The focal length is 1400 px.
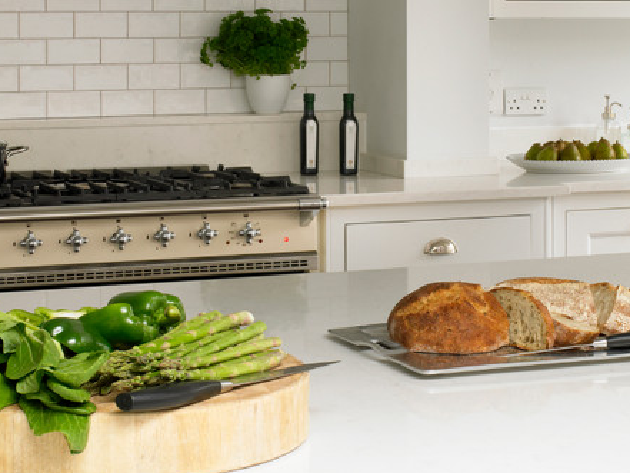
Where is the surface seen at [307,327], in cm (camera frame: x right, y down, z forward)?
(-1, 14, 220)

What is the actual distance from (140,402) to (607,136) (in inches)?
148

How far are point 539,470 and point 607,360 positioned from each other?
514mm

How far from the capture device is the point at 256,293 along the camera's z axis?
2.51 m

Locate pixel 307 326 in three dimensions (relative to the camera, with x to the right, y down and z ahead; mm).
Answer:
(-11, 142, 2210)

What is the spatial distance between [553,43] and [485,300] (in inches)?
123

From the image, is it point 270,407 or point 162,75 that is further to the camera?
point 162,75

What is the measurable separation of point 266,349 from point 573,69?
3.59 metres

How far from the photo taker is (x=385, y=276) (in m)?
2.67

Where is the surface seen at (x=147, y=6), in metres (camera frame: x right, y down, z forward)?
(-0.53, -0.73, 4.42)

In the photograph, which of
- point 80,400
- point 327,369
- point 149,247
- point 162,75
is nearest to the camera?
point 80,400

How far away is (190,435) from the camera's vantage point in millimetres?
1421

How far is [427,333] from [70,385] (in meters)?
0.67

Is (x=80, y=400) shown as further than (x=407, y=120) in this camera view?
No

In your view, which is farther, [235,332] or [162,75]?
[162,75]

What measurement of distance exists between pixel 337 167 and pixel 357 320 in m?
2.37

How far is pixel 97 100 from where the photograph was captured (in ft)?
14.4

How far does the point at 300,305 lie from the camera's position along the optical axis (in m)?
2.39

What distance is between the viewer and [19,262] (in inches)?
141

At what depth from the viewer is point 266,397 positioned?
57.5 inches

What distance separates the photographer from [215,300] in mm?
2431

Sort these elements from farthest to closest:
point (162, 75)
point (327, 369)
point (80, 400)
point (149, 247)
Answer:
point (162, 75) → point (149, 247) → point (327, 369) → point (80, 400)

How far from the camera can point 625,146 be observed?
16.1 ft
